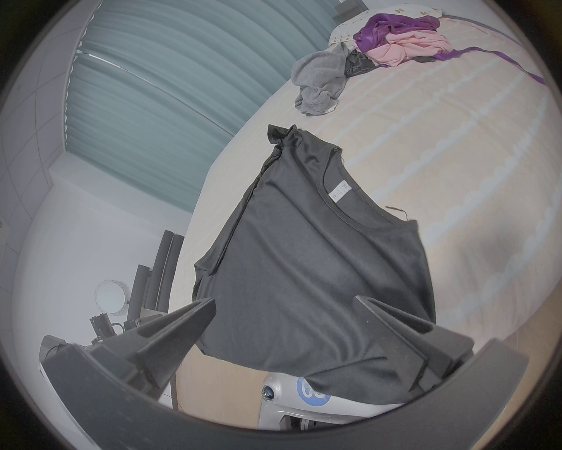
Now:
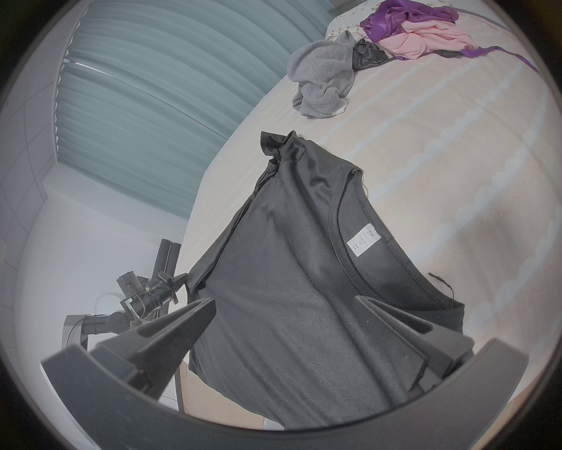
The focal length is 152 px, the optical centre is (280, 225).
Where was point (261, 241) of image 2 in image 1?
[266, 206]
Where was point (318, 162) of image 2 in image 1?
[311, 145]
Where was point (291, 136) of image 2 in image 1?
[292, 129]
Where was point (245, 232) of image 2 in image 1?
[252, 203]
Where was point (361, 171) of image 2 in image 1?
[340, 149]
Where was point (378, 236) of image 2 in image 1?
[350, 187]
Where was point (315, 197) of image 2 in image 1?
[308, 169]
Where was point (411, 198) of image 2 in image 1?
[373, 162]
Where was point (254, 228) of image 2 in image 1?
[261, 199]
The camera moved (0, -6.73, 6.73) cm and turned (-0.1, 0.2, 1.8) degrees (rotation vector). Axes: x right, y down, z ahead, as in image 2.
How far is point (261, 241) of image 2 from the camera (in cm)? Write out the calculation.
Same point in image 1: (266, 206)
Lens distortion: small
Corrected for the turn = (266, 206) rotated by (0.1, -0.2, -1.8) degrees = (265, 206)
Shift in y = 206 - 241 = -35 px
Pixels from centre = 206 - 225 = -19 px
Depth = (focal length × move down - pixels from centre × move ahead) / shift = (152 × (-6.73) - (-19) × 6.73) / (-35) = (-1022.96 - (-127.87)) / (-35) = -895.09 / (-35) = 25.6 cm
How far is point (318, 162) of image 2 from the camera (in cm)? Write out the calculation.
Same point in image 1: (311, 145)
Lens distortion: too large to triangulate
Estimated depth ≈ 20.4 cm
